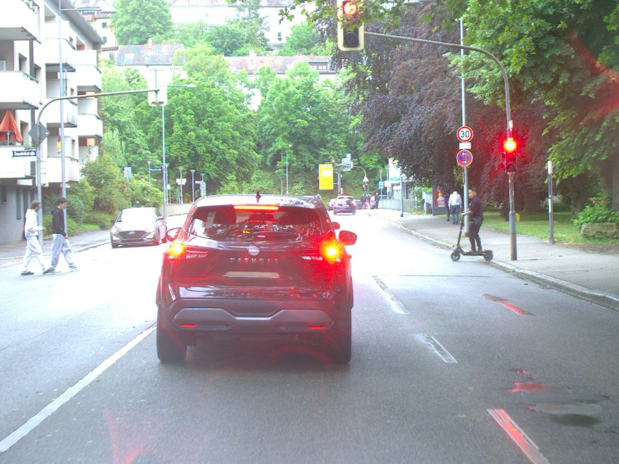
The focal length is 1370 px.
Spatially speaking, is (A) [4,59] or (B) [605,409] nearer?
(B) [605,409]

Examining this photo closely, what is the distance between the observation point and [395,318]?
1848cm

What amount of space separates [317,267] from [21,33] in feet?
142

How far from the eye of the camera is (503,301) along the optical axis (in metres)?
22.0

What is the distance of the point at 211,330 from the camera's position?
12018 mm

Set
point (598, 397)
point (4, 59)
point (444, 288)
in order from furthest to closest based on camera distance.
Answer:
point (4, 59)
point (444, 288)
point (598, 397)

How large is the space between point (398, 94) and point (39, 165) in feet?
80.9

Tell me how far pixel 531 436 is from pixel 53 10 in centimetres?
5679

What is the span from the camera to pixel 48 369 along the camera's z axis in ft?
41.7

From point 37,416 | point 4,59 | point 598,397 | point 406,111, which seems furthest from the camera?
point 406,111

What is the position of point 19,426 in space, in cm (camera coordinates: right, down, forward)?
(-197, 131, 934)

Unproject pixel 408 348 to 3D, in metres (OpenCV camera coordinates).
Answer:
(1.06, 1.24, 14.70)

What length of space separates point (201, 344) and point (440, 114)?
1958 inches

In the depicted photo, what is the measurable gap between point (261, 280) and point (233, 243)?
0.41 m

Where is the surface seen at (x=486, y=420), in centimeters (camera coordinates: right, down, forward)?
(128, 135, 986)

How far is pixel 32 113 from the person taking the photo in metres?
56.1

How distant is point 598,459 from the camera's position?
8.31 m

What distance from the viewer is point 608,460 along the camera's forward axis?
8287mm

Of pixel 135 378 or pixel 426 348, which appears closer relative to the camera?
pixel 135 378

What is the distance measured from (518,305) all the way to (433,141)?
4528cm

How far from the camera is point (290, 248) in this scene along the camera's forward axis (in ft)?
39.8

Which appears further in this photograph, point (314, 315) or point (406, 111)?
point (406, 111)

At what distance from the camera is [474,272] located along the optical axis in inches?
1202
